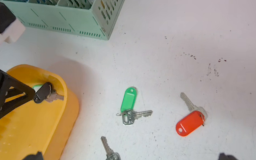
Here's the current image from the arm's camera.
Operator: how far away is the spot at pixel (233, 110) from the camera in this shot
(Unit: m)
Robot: About 0.287 m.
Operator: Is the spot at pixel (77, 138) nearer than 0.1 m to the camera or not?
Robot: No.
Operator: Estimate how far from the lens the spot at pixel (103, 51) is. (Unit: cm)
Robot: About 39.5 cm.
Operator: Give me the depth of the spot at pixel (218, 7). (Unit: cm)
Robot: About 35.7 cm.
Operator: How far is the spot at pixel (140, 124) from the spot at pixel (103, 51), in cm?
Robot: About 16.7 cm.
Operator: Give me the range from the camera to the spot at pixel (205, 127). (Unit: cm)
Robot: About 29.0 cm.
